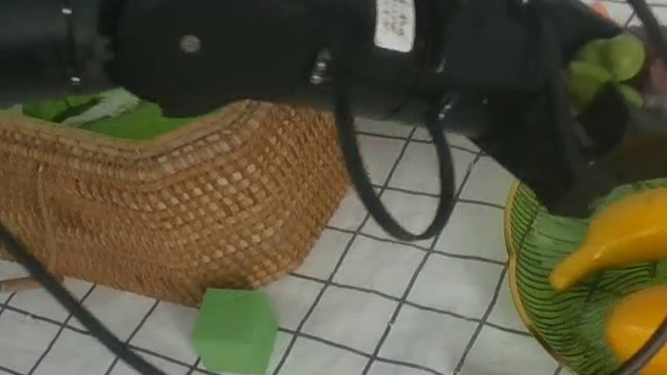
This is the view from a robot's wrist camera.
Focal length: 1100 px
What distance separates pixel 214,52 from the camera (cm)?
About 36.9 cm from the camera.
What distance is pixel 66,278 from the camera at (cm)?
Approximately 68.6 cm.
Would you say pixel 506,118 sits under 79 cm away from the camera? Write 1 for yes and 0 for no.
1
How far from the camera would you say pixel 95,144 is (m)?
Maybe 0.571 m.
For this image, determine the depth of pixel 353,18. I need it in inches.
Its depth is about 15.5 in.
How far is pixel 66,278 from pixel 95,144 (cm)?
14.7 cm or so.
